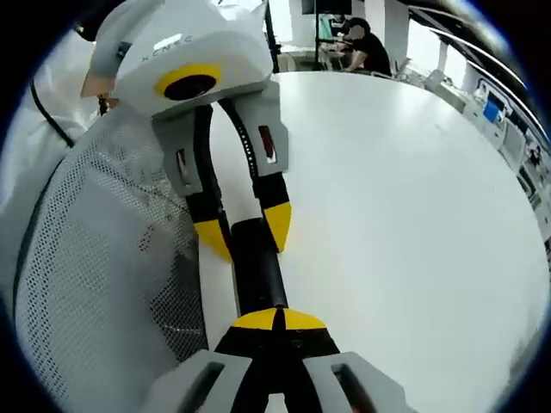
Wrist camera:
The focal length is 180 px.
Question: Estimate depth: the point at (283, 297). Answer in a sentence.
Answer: The point at (283, 297) is at a depth of 13.6cm.

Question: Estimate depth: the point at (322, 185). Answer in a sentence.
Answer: The point at (322, 185) is at a depth of 20.4cm.

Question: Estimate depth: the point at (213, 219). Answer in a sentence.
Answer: The point at (213, 219) is at a depth of 13.6cm.

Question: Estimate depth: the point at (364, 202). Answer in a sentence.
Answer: The point at (364, 202) is at a depth of 18.7cm.

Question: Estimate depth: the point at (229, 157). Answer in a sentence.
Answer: The point at (229, 157) is at a depth of 24.7cm.

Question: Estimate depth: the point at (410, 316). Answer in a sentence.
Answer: The point at (410, 316) is at a depth of 11.7cm.

